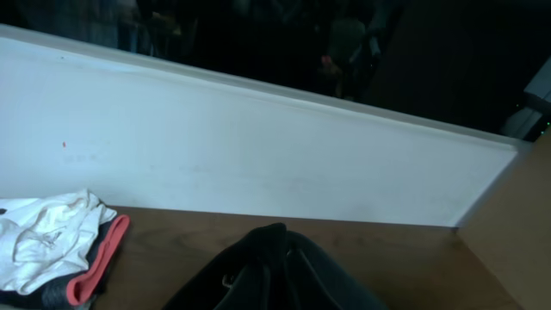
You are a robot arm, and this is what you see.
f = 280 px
Depth ordering question: pixel (x=181, y=140) in front of pixel (x=261, y=193) relative to the camera?
A) No
B) Yes
B) Yes
does pixel (x=169, y=173) sit closer to the lens than pixel (x=377, y=236) does
A) Yes
B) No
A) Yes
Okay, pixel (x=447, y=283) versus pixel (x=423, y=229): which one's closer to the camera?
A) pixel (x=447, y=283)
B) pixel (x=423, y=229)
A) pixel (x=447, y=283)
Quick check: how far is pixel (x=447, y=283) from pixel (x=423, y=229)?
A) 22.0cm
B) 13.0cm
A) 22.0cm
